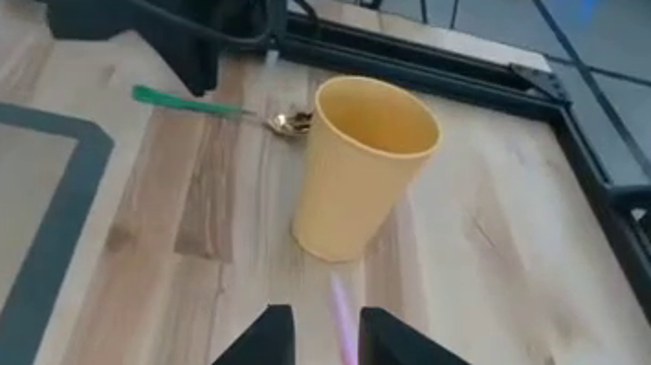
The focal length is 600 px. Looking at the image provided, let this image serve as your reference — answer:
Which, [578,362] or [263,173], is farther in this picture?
[263,173]

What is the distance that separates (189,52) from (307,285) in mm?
190

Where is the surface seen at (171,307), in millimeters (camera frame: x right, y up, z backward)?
(-93, -75, -346)

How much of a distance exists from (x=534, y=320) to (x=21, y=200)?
0.36m

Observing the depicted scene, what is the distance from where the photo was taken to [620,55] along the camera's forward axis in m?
3.46

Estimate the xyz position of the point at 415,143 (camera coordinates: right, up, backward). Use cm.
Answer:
(5.6, 2.4, -38.7)

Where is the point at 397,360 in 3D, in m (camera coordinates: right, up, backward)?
(0.010, -0.024, -0.081)

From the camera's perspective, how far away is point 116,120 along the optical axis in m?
0.47

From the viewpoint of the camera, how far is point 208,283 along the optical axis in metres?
0.37

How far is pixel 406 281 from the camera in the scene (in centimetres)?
42.1

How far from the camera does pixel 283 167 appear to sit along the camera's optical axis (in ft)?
1.57

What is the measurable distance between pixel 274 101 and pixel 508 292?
0.26 m

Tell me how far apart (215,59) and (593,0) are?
4163mm

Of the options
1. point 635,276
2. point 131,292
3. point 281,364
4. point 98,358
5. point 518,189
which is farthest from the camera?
point 518,189

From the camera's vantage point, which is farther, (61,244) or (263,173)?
(263,173)

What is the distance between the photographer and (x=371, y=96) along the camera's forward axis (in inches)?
15.63

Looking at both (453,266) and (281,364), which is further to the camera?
(453,266)

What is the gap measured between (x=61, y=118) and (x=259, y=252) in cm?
19.2

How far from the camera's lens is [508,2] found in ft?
11.93

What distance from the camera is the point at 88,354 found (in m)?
0.31

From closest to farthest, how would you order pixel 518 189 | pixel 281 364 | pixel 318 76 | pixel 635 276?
pixel 281 364, pixel 635 276, pixel 518 189, pixel 318 76

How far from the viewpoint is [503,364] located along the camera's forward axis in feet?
1.27

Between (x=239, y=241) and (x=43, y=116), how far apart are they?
0.609 ft
